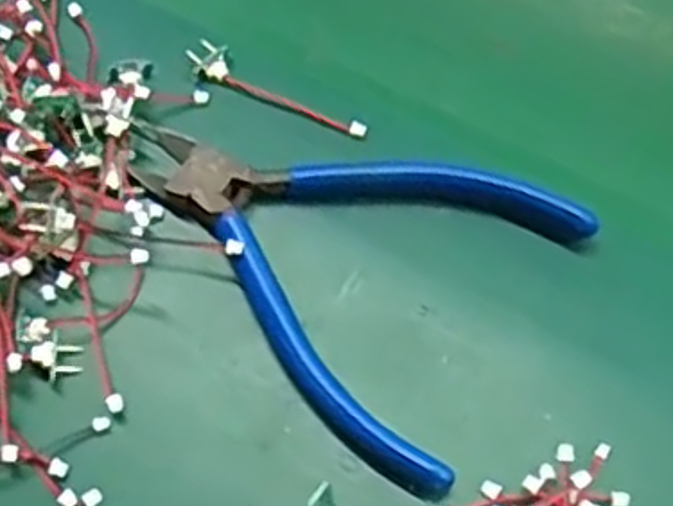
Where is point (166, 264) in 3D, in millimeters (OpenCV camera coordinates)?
(-56, 4, 352)

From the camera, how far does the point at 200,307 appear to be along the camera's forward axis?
34.5 centimetres

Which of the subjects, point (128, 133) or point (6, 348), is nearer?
point (6, 348)

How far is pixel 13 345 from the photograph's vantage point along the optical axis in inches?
12.69

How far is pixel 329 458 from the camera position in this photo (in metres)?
0.32

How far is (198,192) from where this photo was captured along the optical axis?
34.8cm

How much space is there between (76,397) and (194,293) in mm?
50

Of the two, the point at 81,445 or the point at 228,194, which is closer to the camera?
the point at 81,445

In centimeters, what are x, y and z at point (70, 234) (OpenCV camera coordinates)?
(-8.4, -0.6, 34.0)

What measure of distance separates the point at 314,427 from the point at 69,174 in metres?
0.11

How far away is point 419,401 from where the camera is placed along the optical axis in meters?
0.33

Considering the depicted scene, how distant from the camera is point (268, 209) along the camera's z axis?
1.162ft

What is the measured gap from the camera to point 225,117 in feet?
1.25

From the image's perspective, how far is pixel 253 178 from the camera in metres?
0.35

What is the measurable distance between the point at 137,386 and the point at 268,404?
4.1cm

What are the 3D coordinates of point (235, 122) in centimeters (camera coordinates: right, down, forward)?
(-3.5, -4.6, 38.2)

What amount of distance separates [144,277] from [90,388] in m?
0.04

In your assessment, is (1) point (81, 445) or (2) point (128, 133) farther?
(2) point (128, 133)

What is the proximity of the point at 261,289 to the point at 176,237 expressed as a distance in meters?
0.04

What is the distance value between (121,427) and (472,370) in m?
0.11

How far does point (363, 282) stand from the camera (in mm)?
347
